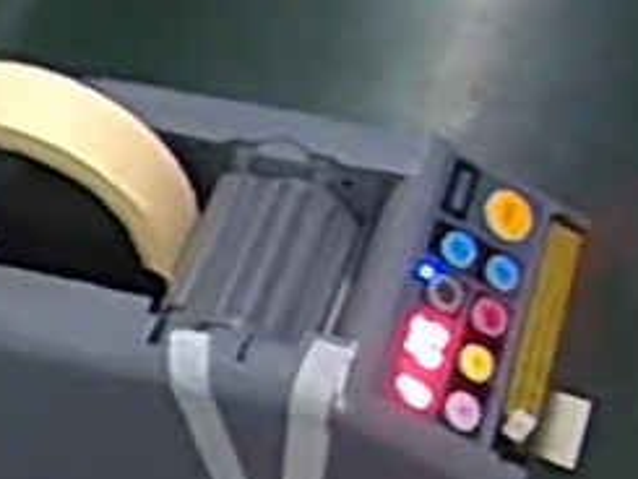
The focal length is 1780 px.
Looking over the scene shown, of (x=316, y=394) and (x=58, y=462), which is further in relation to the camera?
(x=58, y=462)

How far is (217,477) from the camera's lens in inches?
18.98

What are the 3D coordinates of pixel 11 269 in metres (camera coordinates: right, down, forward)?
(-0.084, 0.008, 0.486)

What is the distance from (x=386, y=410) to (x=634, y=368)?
0.200m

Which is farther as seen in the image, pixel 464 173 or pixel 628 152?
pixel 628 152

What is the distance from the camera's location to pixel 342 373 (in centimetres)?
45.6

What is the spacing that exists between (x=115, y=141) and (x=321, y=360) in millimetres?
84

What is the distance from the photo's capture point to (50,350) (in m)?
0.467

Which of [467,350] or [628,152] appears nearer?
[467,350]

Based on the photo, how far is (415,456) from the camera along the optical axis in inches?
18.07

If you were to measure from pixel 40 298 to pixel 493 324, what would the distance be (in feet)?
0.404

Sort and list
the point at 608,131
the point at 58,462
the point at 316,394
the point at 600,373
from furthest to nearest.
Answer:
the point at 608,131
the point at 600,373
the point at 58,462
the point at 316,394

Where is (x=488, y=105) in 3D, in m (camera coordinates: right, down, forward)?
(0.069, -0.055, 0.732)

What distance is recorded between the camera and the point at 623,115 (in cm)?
81.3

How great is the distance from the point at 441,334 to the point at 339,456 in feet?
0.140

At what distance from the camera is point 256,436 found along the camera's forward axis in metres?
0.467

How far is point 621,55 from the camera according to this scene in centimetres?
84.7

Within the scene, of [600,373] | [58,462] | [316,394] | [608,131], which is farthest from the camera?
[608,131]

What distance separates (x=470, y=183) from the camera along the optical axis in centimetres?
50.8

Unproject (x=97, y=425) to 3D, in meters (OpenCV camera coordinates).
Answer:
(-0.060, 0.051, 0.483)

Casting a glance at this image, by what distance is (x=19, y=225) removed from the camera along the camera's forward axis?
1.789 ft

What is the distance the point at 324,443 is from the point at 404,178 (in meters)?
0.088
